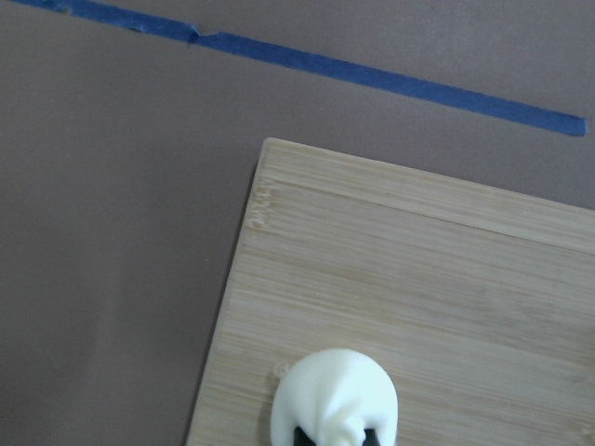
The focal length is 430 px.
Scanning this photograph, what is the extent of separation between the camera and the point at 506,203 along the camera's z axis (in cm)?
19.0

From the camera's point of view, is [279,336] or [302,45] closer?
[279,336]

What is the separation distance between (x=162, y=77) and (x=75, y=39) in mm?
49

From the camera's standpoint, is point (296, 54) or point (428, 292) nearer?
point (428, 292)

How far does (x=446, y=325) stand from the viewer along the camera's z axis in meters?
0.18

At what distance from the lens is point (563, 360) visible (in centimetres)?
18.0

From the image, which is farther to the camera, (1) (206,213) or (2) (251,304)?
(1) (206,213)

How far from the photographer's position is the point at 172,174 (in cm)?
20.6

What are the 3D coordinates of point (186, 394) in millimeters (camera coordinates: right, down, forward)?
(-50, 77, 192)

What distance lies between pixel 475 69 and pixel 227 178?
0.13m

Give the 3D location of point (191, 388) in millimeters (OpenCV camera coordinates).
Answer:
(-48, 75, 193)

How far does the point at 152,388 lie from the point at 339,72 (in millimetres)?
173

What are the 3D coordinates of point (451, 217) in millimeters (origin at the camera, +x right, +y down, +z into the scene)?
(67, -2, 189)

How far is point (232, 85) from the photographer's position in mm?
212

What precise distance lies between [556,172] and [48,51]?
256mm

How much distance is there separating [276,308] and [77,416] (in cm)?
10.3

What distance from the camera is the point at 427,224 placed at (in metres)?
0.19

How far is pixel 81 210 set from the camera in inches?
8.04

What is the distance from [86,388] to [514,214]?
20.6cm

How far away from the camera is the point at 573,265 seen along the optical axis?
185mm

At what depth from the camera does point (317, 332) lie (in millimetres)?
182
